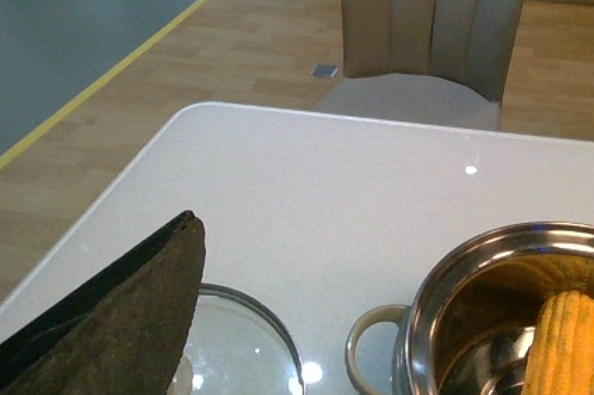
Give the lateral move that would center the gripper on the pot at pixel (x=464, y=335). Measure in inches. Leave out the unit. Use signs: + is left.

-2.1

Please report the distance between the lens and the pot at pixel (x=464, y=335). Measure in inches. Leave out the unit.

16.0

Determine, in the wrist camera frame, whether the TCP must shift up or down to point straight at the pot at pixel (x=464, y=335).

down

